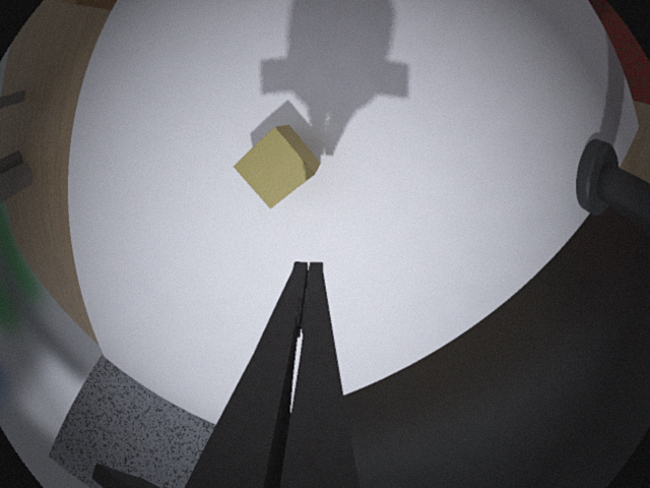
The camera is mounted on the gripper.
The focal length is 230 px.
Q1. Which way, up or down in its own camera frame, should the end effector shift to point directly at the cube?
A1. In the picture, up.

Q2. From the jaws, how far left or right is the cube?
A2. For the cube: 2 cm to the left.

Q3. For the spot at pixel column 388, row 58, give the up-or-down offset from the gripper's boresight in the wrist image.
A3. Jog 12 cm up.

